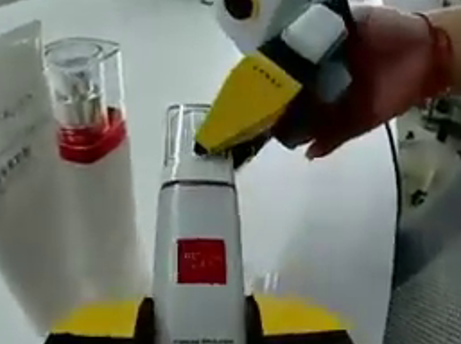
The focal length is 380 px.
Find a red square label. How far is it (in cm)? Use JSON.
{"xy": [202, 262], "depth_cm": 10.8}
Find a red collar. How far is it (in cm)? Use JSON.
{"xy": [84, 155], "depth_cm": 17.0}
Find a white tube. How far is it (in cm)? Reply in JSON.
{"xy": [1, 163], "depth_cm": 12.2}
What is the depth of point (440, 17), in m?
0.228
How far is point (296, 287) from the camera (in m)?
0.241
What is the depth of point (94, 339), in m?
0.077
